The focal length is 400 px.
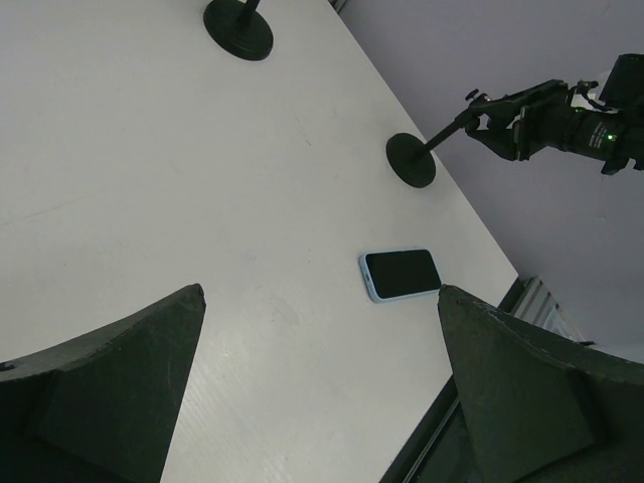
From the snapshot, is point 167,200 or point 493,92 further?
point 493,92

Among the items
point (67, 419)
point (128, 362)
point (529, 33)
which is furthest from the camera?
point (529, 33)

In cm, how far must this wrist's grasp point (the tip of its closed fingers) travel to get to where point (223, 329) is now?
30.7

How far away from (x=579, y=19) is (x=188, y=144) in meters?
0.62

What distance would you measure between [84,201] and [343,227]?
329mm

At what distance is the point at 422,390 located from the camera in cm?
54.5

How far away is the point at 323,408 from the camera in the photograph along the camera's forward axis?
1.496 ft

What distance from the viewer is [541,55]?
660mm

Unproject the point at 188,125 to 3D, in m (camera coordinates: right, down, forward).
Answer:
(-0.174, -0.157, 0.503)

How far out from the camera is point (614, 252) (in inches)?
28.26

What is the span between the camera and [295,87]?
641 mm

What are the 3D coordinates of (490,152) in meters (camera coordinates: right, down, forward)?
(0.330, -0.189, 0.781)

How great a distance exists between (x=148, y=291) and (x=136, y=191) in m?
0.12

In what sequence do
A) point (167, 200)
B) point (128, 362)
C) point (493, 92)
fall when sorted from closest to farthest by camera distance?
point (128, 362) → point (167, 200) → point (493, 92)

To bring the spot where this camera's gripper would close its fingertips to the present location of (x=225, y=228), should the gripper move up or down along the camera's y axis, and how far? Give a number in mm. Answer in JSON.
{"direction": "up", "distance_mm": 40}

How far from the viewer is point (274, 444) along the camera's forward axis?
1.346 feet

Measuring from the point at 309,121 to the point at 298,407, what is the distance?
42.5 centimetres

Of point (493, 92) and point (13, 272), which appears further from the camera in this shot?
point (493, 92)

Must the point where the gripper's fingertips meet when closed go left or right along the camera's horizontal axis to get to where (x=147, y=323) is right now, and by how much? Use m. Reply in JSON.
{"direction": "left", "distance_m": 0.046}

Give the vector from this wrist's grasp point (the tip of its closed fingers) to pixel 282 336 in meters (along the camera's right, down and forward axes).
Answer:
(-0.048, 0.087, 0.312)

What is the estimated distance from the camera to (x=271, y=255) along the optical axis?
1.628 feet

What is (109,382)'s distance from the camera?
8.5cm

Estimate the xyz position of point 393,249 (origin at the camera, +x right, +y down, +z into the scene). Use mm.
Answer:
(109, 2, 622)

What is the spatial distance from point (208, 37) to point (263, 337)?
1.456ft

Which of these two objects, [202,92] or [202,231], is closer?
[202,231]

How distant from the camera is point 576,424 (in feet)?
0.22

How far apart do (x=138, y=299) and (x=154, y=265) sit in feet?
0.13
